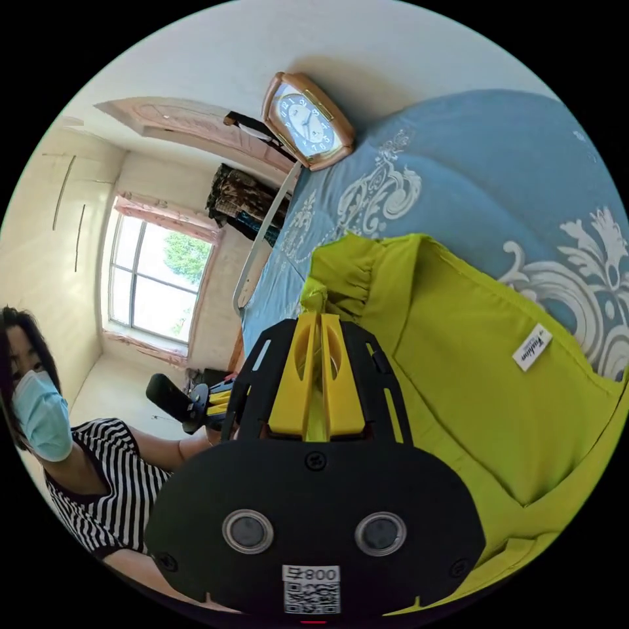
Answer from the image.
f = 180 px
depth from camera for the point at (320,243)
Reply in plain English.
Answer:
It's about 1.3 feet away.
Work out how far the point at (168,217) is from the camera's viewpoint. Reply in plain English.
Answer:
The depth is 5.7 feet.
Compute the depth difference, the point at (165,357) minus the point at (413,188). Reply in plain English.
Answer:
It's 8.0 feet farther away.
